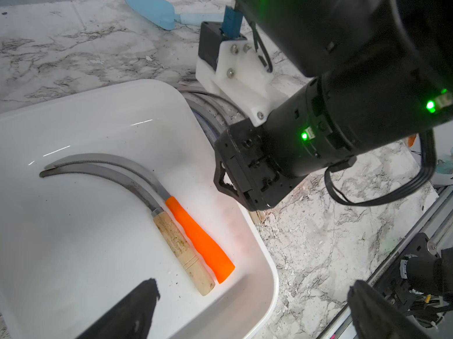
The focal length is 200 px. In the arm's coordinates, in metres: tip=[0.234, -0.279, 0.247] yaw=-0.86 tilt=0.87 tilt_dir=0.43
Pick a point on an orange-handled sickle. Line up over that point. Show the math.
Orange-handled sickle: at (216, 259)
Where the gripper would land: (202, 264)
Error right in the picture ≈ 0.021 m
Error up in the picture ≈ 0.007 m
Picture right, in the arm's axes = (cos(yaw), sin(yaw)) = (cos(-0.86), sin(-0.86)) = (0.652, -0.758)
Picture up, in the arm's axes = (-sin(yaw), cos(yaw)) = (0.758, 0.652)
Move = error right × picture right + error up × picture up = 0.021 × (0.652, -0.758) + 0.007 × (0.758, 0.652) = (0.019, -0.011) m
Goal = tip + move = (0.234, -0.279) + (0.019, -0.011) = (0.253, -0.290) m
Distance to move = √(0.019² + (-0.011)²) = 0.022 m
Lined up before the move (within 0.02 m)? 0.022 ≥ 0.02, so no
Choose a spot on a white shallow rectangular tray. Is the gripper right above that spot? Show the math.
White shallow rectangular tray: at (71, 243)
Where the gripper would land: (202, 264)
Error right in the picture ≈ -0.173 m
Error up in the picture ≈ 0.026 m
Picture right, in the arm's axes = (cos(yaw), sin(yaw)) = (cos(-0.86), sin(-0.86)) = (0.652, -0.758)
Picture up, in the arm's axes = (-sin(yaw), cos(yaw)) = (0.758, 0.652)
Move = error right × picture right + error up × picture up = -0.173 × (0.652, -0.758) + 0.026 × (0.758, 0.652) = (-0.093, 0.148) m
Goal = tip + move = (0.234, -0.279) + (-0.093, 0.148) = (0.141, -0.131) m
Distance to move = √((-0.093)² + 0.148²) = 0.175 m
Lined up (within 0.02 m)? 0.175 ≥ 0.02, so no
